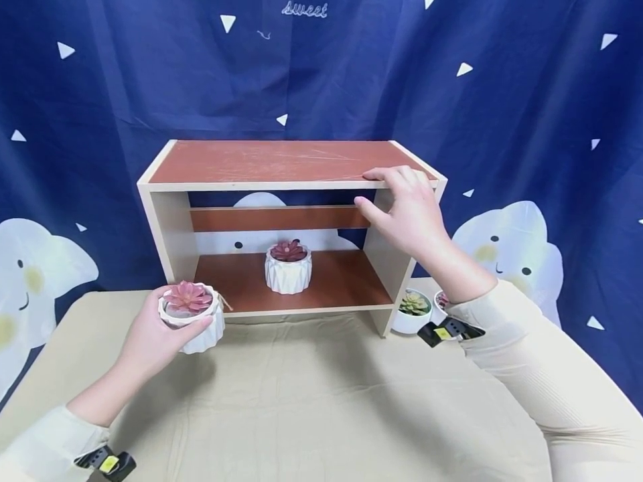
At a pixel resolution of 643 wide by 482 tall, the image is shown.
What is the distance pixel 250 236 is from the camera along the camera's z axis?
0.709 meters

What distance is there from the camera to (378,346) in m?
0.658

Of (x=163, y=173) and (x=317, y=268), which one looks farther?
(x=317, y=268)

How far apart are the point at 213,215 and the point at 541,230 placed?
2.191 ft

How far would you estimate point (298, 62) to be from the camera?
1.688ft

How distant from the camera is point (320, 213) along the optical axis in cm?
64.9

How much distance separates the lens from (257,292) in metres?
0.606

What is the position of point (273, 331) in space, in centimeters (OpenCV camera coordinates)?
(-10.1, 21.3, 65.8)

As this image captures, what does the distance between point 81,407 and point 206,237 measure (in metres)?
0.431

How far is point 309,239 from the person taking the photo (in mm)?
730

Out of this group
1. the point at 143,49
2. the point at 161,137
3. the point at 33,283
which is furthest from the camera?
the point at 33,283

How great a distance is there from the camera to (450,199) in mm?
723

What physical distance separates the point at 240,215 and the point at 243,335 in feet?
0.920

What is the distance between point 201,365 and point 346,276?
343 millimetres

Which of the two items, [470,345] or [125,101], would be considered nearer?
[470,345]

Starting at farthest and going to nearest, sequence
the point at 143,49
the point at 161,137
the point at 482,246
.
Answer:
the point at 482,246
the point at 161,137
the point at 143,49

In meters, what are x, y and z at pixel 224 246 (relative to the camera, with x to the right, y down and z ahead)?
(-0.220, 0.013, 0.695)

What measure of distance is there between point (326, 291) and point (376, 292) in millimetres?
100

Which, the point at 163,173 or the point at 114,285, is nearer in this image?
the point at 163,173

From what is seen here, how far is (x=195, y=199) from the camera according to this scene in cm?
60.4

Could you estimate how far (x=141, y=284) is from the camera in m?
0.686

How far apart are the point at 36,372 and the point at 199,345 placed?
1.170ft

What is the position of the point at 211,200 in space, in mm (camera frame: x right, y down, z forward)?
(-221, -89, 615)
